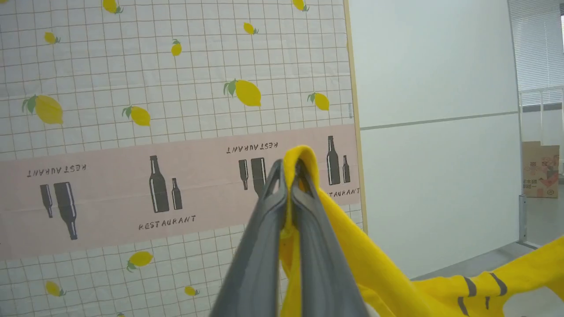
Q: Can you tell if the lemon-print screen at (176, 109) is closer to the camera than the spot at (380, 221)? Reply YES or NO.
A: YES
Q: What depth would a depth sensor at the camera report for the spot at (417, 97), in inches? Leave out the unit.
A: 40.5
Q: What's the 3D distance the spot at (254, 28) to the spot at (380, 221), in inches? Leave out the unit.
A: 38.4
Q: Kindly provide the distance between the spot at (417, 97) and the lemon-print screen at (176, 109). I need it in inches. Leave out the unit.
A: 41.6
